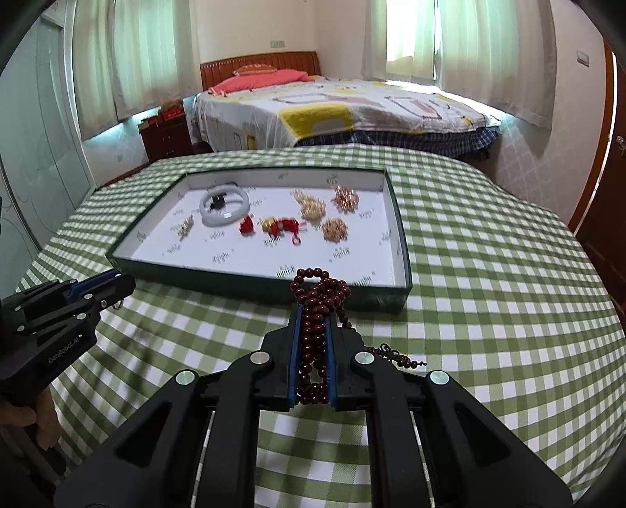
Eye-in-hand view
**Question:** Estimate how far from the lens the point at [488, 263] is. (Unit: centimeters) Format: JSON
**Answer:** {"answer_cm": 22.4}

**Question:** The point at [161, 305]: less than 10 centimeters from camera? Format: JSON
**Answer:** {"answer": false}

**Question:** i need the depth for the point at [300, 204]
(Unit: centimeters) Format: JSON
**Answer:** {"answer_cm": 31.7}

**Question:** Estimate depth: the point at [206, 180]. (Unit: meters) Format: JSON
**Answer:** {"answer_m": 0.362}

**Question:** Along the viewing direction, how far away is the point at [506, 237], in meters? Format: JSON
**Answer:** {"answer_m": 0.255}

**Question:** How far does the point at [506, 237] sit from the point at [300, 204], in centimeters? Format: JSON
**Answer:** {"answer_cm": 29.5}

